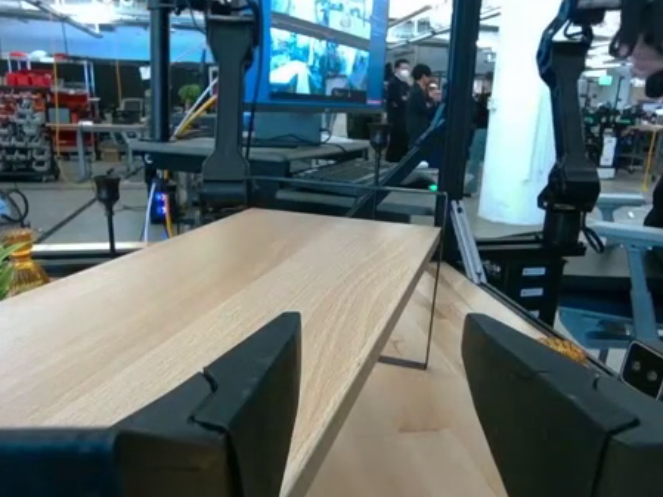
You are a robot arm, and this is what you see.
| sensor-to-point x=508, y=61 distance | 142.4 in. |
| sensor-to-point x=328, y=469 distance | 13.6 in. |
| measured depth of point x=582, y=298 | 62.0 in. |
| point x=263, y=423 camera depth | 2.9 in. |
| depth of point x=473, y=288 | 27.9 in. |
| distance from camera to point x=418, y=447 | 14.6 in. |
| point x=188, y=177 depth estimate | 57.4 in. |
